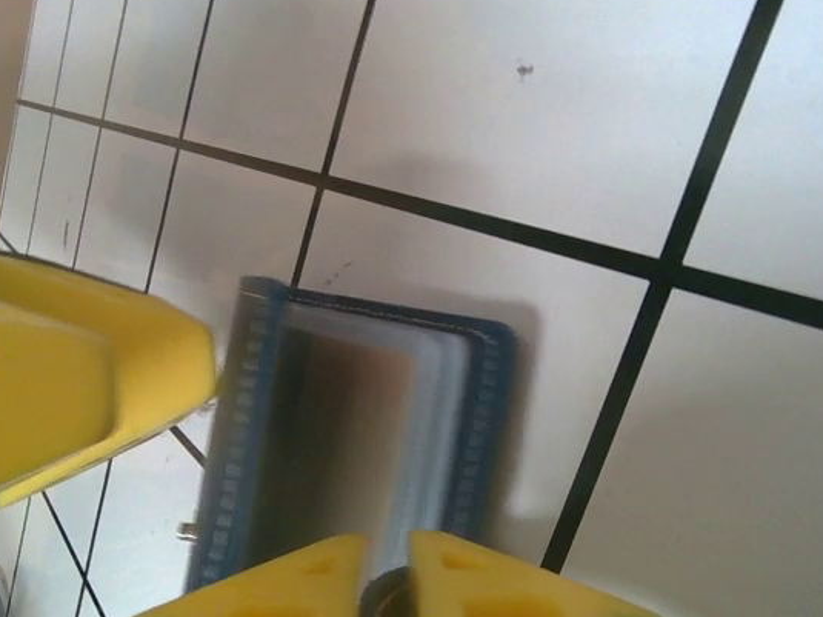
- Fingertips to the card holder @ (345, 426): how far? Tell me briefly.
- The card holder @ (345, 426) is located 52 millimeters from the end effector's fingertips.
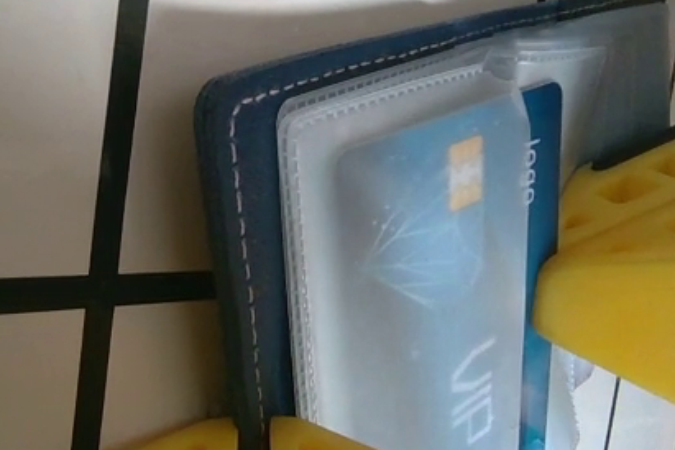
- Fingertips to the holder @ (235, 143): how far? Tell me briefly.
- The holder @ (235, 143) is located 46 millimeters from the end effector's fingertips.
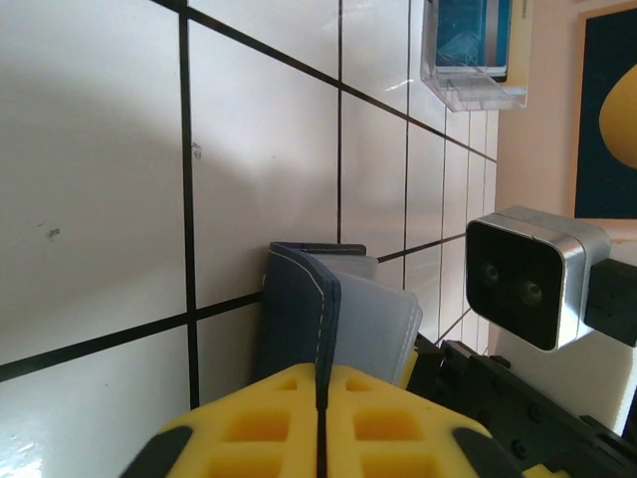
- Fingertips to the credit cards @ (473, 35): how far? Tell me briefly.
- The credit cards @ (473, 35) is located 310 millimeters from the end effector's fingertips.
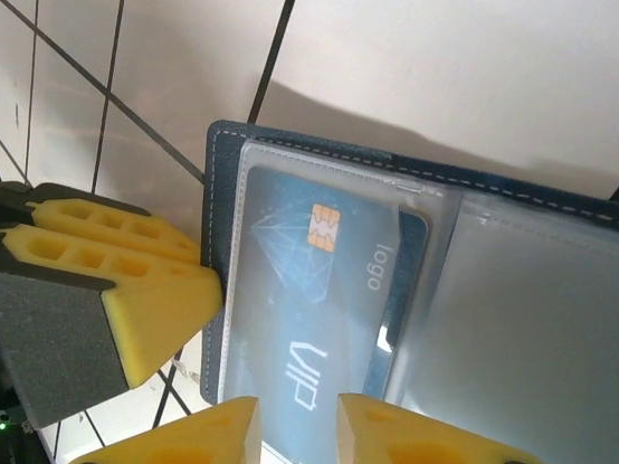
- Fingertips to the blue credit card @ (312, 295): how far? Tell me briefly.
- The blue credit card @ (312, 295) is located 35 millimeters from the end effector's fingertips.
